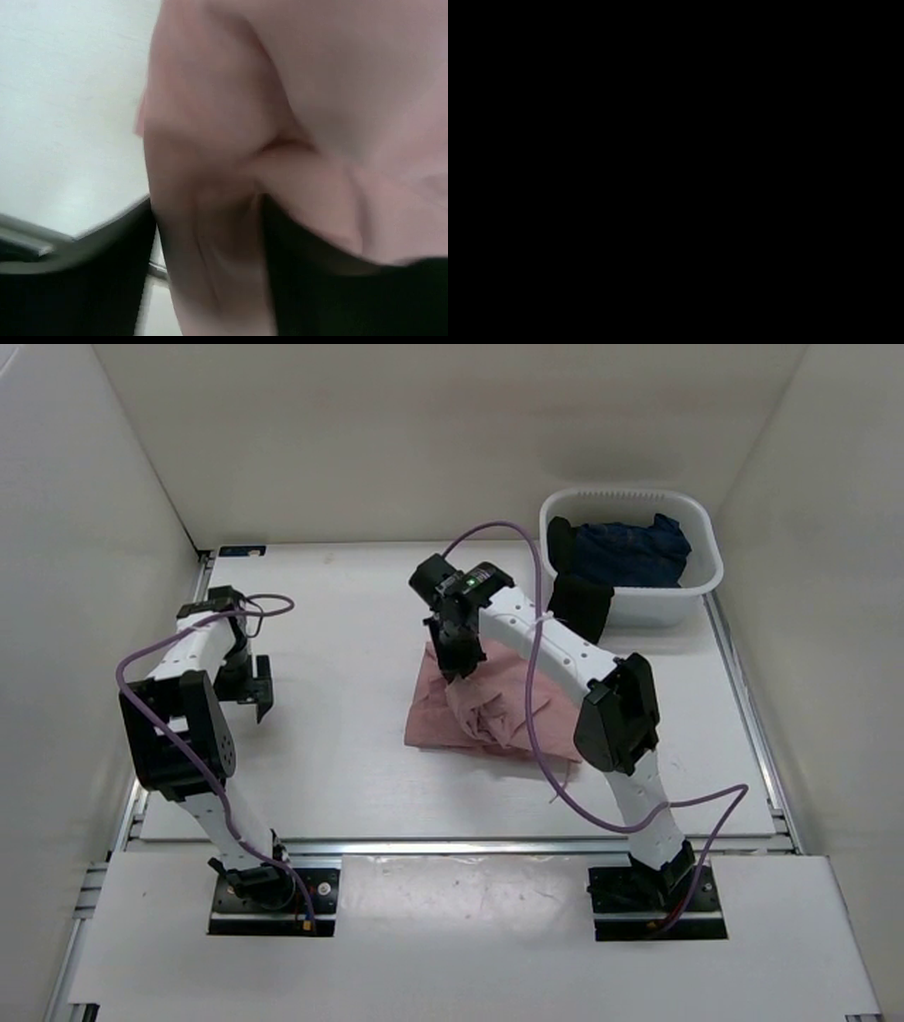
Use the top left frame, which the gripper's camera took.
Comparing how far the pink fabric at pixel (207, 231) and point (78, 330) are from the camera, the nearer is point (78, 330).
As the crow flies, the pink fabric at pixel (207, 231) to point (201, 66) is 2.7 inches.
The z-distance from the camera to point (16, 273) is 1.7 inches.
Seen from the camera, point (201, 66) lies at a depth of 5.1 inches.
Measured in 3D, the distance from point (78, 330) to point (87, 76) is 8.9 inches.
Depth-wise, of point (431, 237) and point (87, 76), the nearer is point (431, 237).
